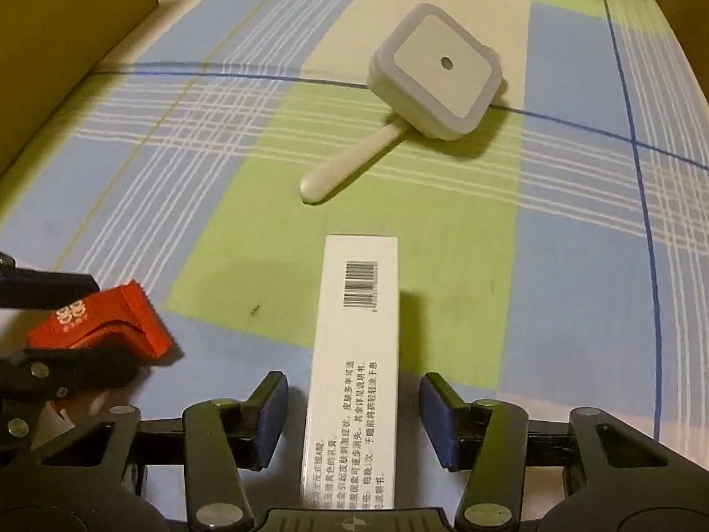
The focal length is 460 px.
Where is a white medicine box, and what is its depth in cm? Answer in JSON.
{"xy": [354, 340], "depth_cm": 12.9}
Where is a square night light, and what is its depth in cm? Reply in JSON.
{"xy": [437, 69], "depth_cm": 21.7}
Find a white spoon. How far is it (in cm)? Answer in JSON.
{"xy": [348, 165], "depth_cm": 22.9}
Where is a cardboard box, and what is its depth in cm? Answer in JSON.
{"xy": [5, 34], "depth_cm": 21.0}
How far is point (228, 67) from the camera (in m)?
0.292
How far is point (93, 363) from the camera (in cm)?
15.3
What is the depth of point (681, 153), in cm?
23.6
